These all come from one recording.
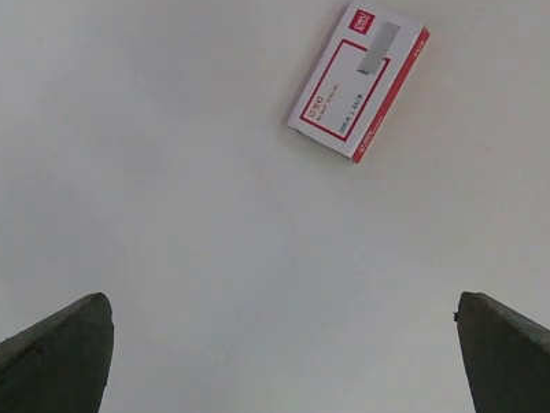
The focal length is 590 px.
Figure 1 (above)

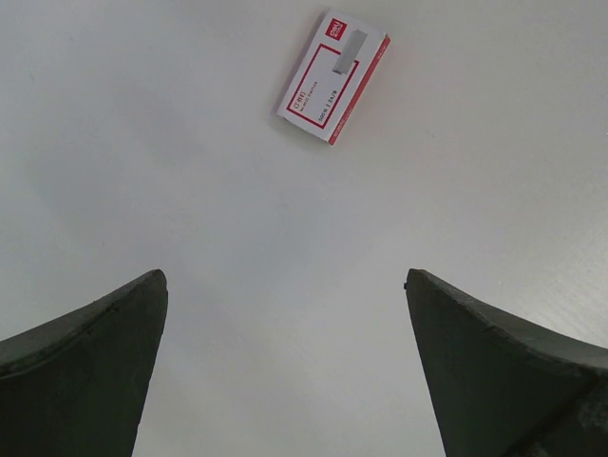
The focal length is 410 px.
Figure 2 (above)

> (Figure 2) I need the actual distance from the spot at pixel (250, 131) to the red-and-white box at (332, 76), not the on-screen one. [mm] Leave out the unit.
63
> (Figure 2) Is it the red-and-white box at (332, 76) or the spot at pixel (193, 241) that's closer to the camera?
red-and-white box at (332, 76)
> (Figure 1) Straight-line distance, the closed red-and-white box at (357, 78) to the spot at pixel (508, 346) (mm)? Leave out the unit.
191
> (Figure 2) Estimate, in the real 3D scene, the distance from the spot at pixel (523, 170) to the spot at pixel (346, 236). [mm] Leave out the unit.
105
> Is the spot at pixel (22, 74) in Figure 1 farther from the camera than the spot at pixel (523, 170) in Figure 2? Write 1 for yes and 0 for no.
1
